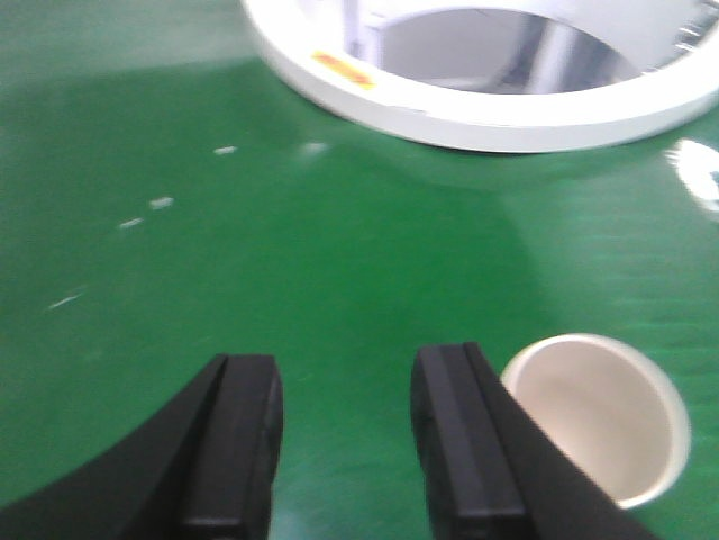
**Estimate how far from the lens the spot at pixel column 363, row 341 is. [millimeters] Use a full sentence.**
The camera is separated from the spot at pixel column 363, row 341 by 385 millimeters.

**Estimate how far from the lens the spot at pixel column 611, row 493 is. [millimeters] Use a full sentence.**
From the viewpoint of this photo, the spot at pixel column 611, row 493 is 263 millimeters away.

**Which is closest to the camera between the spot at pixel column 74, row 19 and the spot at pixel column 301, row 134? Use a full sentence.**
Between the spot at pixel column 74, row 19 and the spot at pixel column 301, row 134, the one closer to the camera is the spot at pixel column 301, row 134.

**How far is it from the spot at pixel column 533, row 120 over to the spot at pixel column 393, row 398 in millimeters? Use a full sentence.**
The distance separating the spot at pixel column 533, row 120 and the spot at pixel column 393, row 398 is roughly 260 millimeters.

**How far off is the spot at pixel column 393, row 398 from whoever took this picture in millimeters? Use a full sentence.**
The distance from the camera to the spot at pixel column 393, row 398 is 360 millimeters.

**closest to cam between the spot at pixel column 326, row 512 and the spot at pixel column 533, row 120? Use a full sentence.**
Looking at the spot at pixel column 326, row 512 and the spot at pixel column 533, row 120, what sits nearer the lens is the spot at pixel column 326, row 512.

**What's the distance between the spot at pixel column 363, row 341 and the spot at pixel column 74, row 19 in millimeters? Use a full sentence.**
The straight-line distance between the spot at pixel column 363, row 341 and the spot at pixel column 74, row 19 is 524 millimeters.

